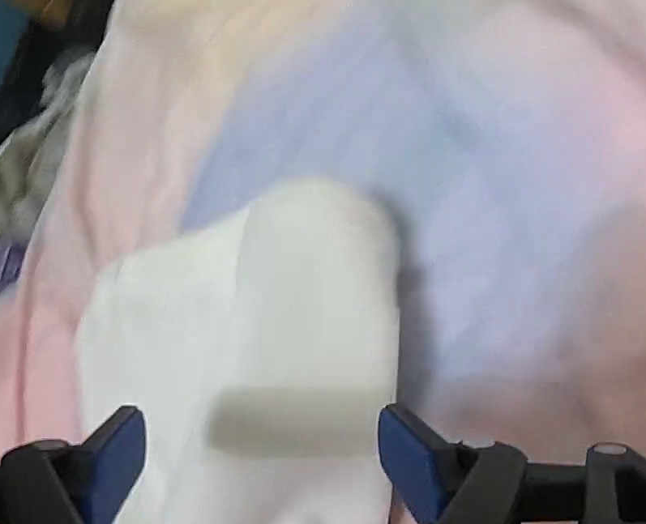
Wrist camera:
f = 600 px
Query: Checking: how far is the sheet at (574, 98) from point (21, 305)?
A: 32 centimetres
B: 47 centimetres
C: 71 centimetres
Result: B
Query: Checking: how far is point (177, 21) from point (357, 57)?
A: 21 centimetres
B: 40 centimetres
Result: A
Query: Checking: how far is point (630, 301) from point (202, 137)?
A: 27 centimetres
B: 16 centimetres
Result: A
Query: Checking: how far is point (563, 206) from point (582, 265)? Answer in cm. Roughly is fine.
Result: 2 centimetres.
Query: How far does point (177, 21) lie from the point of view of this shot?
A: 17 centimetres
B: 44 centimetres
C: 27 centimetres
D: 71 centimetres
Result: B
